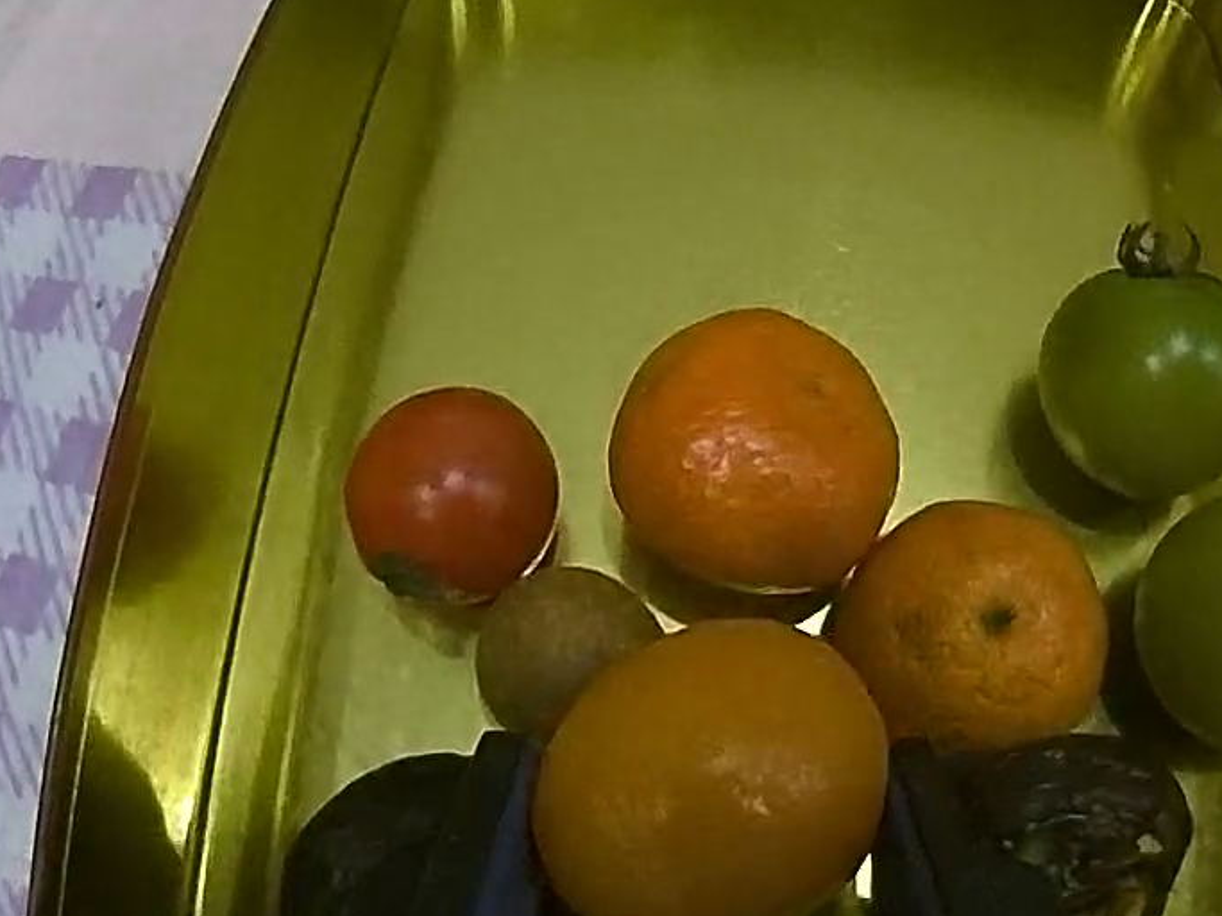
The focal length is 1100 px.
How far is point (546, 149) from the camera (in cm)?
19.3
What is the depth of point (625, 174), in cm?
19.1
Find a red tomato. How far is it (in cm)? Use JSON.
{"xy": [448, 492], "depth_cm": 14.2}
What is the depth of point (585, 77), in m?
0.20
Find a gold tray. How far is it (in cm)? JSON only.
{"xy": [197, 410], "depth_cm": 13.9}
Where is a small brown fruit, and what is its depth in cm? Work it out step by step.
Position in the image: (555, 637)
Endpoints: (483, 704), (621, 582)
Size in pixels = √((621 - 483)² + (704 - 582)²) = 184 px
True size ≈ 2.4 cm
Depth = focal length · true size / size in pixels = 1100 · 2.4 / 184 = 14.3 cm
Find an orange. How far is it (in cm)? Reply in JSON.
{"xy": [711, 779], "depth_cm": 9.4}
